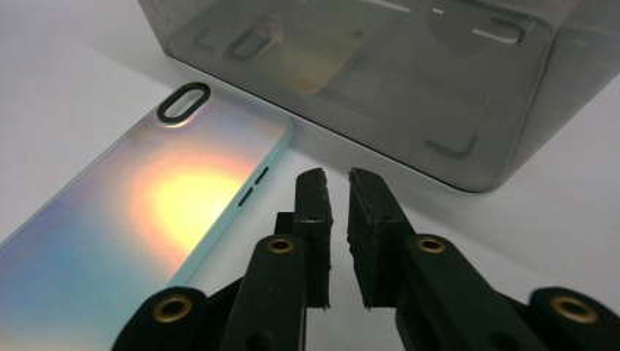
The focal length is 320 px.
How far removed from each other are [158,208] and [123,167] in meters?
0.034

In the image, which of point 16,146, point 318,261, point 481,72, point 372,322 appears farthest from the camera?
point 16,146

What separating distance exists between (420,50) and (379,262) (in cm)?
7.4

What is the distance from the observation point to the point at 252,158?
0.530ft

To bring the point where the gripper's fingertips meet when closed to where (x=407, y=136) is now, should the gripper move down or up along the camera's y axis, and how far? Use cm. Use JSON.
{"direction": "up", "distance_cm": 2.6}

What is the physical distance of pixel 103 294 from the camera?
129 mm

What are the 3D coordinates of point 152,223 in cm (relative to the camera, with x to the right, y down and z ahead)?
(-7.1, 2.1, 14.5)

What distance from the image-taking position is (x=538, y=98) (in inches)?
3.94

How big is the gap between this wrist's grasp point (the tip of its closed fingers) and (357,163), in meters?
0.053

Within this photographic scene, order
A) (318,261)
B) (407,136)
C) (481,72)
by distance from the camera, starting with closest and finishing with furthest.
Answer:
(318,261), (481,72), (407,136)

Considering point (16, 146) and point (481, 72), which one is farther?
point (16, 146)

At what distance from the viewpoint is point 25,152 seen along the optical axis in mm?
169

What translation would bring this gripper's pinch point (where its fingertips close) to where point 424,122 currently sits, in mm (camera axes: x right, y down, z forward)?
(39, -30, 18)

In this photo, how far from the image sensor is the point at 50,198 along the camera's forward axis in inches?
6.06

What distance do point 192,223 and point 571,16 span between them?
0.148 m

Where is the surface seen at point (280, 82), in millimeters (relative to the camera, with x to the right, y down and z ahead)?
(-15, -48, 163)

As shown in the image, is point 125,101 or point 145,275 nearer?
point 145,275

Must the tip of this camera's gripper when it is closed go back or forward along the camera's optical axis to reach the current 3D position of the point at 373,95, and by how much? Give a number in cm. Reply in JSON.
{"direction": "forward", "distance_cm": 2.2}

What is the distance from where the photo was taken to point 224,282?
0.431ft

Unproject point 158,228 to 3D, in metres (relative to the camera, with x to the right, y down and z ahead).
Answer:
(-0.068, 0.024, 0.143)

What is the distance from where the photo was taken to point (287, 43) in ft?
0.454

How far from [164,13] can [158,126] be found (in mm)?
62

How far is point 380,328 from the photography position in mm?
121

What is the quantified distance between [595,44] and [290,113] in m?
0.129

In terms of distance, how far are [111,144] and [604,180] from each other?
25.2 centimetres

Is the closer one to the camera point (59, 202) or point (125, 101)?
point (59, 202)

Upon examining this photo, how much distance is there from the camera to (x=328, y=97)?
15.1 cm
